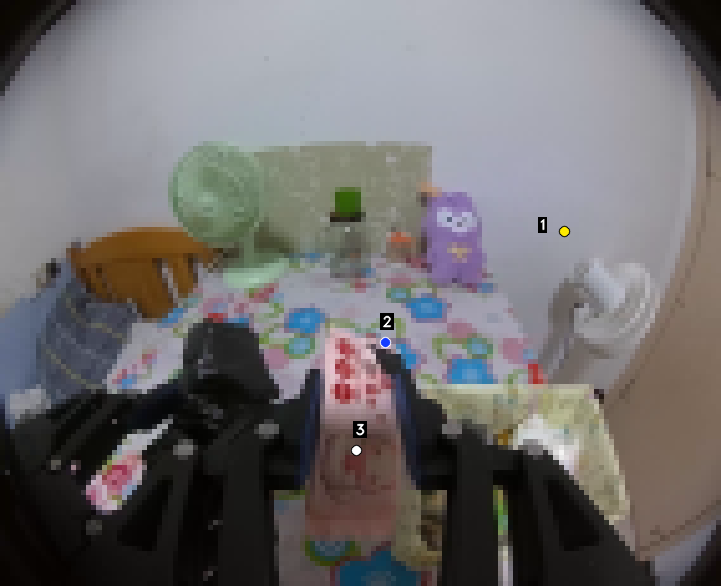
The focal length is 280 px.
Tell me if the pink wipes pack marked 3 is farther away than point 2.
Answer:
No
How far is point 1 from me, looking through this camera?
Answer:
59.3 cm
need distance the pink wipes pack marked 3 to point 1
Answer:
80.4 cm
